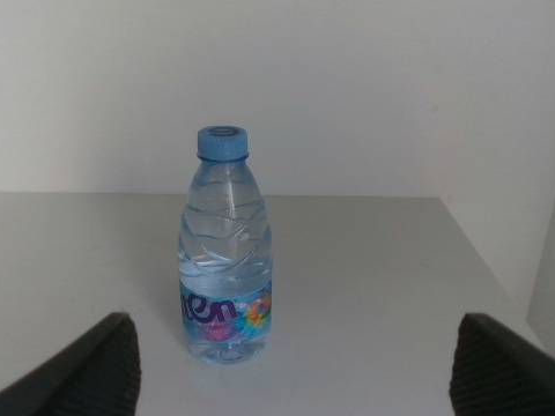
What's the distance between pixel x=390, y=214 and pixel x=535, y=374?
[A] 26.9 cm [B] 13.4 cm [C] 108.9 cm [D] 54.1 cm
D
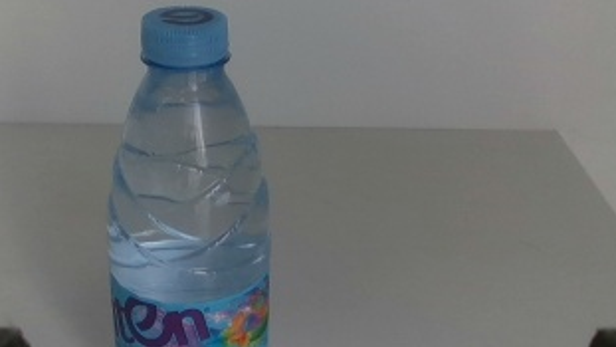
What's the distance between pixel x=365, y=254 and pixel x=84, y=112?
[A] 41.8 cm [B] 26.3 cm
B
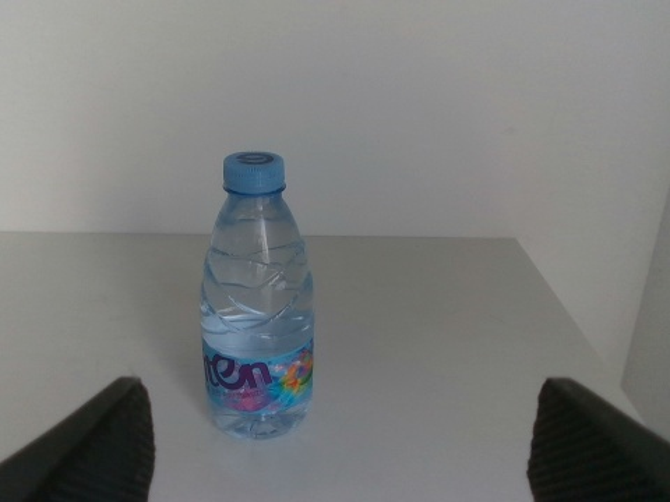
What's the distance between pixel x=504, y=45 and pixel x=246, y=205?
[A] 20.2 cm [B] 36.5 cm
B
